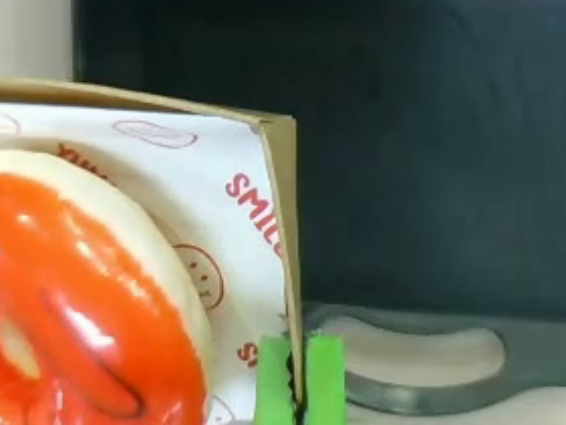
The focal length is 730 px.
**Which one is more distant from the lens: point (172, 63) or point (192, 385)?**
Point (172, 63).

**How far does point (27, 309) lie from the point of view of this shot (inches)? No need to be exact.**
About 6 inches.

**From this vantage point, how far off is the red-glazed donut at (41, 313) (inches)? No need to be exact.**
About 5 inches.

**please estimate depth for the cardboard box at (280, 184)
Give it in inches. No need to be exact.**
About 5 inches.

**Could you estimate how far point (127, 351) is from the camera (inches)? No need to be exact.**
About 5 inches.

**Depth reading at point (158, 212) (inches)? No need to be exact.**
About 6 inches.

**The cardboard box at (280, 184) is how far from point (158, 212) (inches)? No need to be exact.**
About 1 inch.

